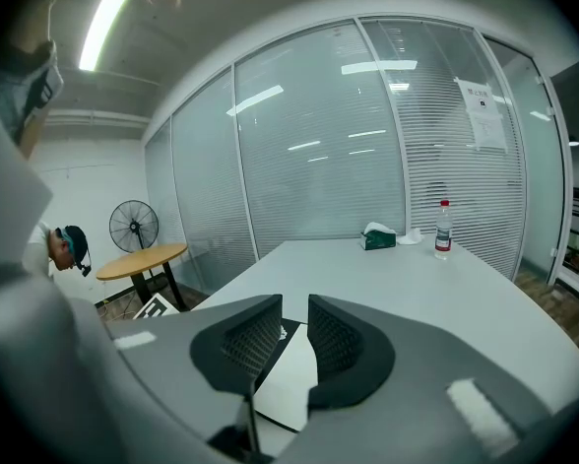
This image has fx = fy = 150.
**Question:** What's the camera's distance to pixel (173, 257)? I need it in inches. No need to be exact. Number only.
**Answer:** 42

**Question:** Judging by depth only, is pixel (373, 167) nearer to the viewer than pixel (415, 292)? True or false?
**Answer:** false

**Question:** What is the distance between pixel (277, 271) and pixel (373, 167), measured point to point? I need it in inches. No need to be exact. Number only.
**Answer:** 29

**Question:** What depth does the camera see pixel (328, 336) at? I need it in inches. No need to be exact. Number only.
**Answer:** 3

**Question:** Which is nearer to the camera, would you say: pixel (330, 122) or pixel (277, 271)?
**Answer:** pixel (277, 271)

